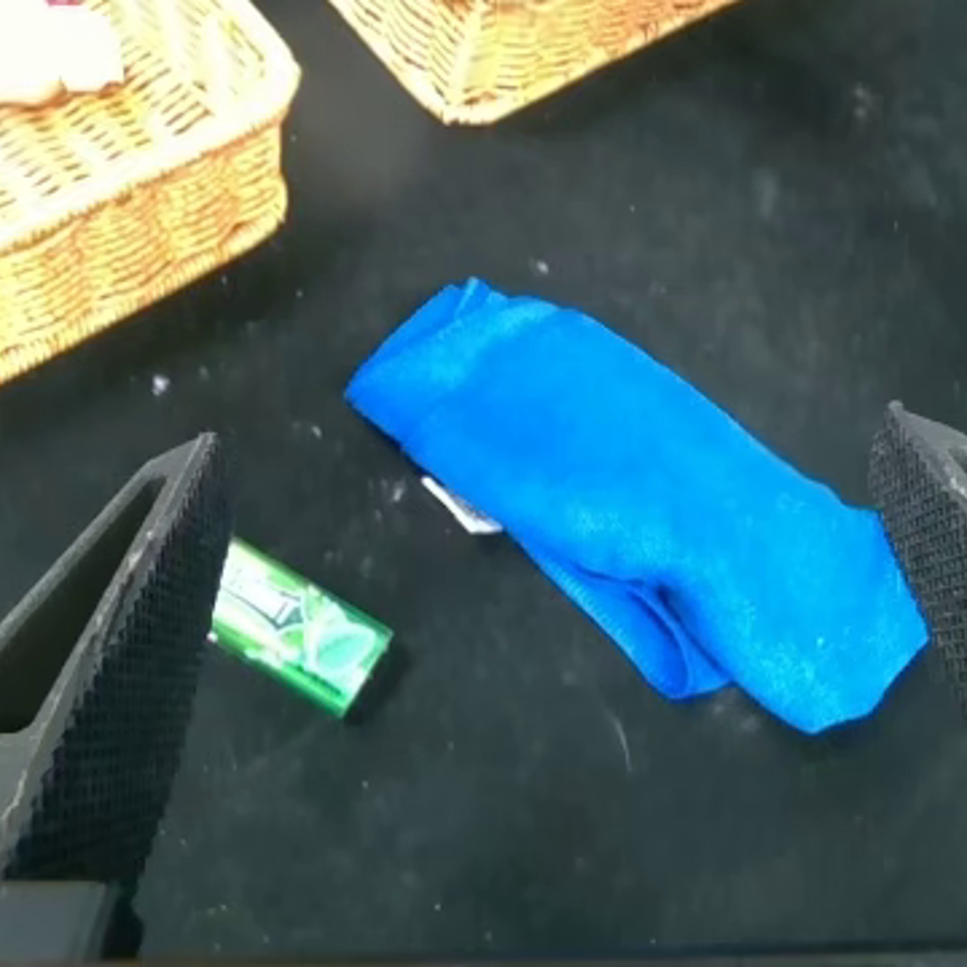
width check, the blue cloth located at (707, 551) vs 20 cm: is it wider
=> No
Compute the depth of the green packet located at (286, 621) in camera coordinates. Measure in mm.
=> About 266 mm from the camera.
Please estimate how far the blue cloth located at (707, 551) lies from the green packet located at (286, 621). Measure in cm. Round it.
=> 13 cm
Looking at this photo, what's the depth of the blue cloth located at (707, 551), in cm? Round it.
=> Close to 27 cm.
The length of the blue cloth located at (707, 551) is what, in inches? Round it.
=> Probably 8 in.
